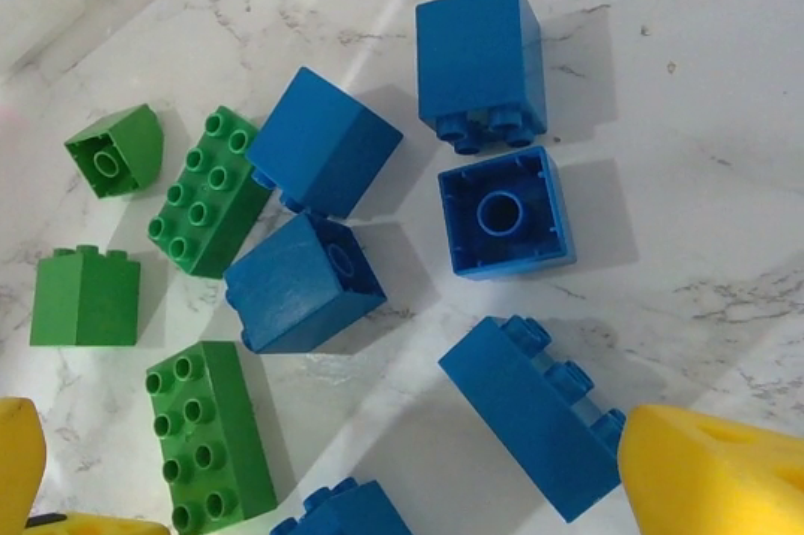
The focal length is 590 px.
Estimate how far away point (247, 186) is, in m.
0.227
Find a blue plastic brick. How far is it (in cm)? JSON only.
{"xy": [532, 399], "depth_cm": 14.4}
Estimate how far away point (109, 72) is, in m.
0.314
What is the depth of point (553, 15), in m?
0.194
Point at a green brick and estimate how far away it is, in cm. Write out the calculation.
Location: (214, 459)
Edge pixels: (182, 352), (228, 525)
Apparent span = √((228 - 182)² + (525 - 352)²) = 179 px
Physical span ≈ 6.1 cm
Distance = focal length · physical span / apparent span = 590 · 6.1 / 179 = 20.1 cm
